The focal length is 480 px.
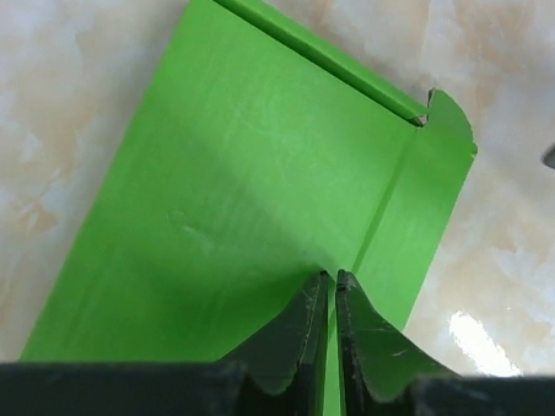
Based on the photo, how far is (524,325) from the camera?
20.8 cm

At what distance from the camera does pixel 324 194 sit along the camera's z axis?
14.9 cm

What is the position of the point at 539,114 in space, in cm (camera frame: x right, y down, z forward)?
(11.7, -4.2, 20.4)

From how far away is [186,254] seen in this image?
137 mm

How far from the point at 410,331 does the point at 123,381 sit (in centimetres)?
17.2

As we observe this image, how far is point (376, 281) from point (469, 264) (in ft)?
0.209

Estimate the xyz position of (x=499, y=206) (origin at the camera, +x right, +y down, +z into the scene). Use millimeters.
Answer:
(96, -1, 200)

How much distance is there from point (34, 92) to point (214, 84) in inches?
2.11

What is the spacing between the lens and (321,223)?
149 millimetres

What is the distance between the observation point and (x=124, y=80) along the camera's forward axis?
15.4cm

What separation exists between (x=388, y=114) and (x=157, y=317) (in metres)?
0.093

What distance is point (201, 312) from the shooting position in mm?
139

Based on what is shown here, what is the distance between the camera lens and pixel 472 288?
0.198 meters

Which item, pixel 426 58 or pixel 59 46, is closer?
pixel 59 46

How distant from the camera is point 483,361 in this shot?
0.202 m

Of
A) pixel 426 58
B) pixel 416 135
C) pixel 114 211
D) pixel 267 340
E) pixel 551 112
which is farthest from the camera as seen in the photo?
pixel 551 112

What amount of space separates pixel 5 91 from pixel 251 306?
9.3 cm

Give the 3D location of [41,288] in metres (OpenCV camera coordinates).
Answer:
(-0.071, 0.024, 0.150)

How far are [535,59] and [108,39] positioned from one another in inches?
6.78

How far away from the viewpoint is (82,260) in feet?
0.427

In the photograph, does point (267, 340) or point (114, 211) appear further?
point (114, 211)

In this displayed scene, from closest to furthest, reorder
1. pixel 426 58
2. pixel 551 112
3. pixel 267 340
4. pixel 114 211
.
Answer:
1. pixel 267 340
2. pixel 114 211
3. pixel 426 58
4. pixel 551 112

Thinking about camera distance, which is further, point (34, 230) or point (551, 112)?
point (551, 112)
